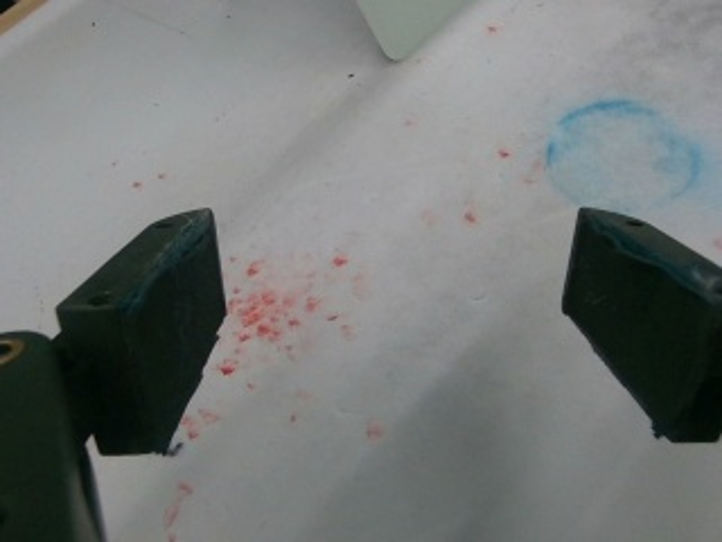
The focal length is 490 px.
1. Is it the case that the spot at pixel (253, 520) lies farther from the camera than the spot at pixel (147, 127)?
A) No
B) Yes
A) No
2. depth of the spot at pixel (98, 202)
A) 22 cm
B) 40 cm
A) 22 cm
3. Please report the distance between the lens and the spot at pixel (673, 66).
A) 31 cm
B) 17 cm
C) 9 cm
B) 17 cm
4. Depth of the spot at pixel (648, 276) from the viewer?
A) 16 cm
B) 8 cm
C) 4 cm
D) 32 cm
B) 8 cm
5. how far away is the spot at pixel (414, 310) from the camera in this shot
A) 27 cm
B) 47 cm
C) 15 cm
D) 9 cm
C) 15 cm
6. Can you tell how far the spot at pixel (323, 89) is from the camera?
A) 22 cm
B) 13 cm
A) 22 cm
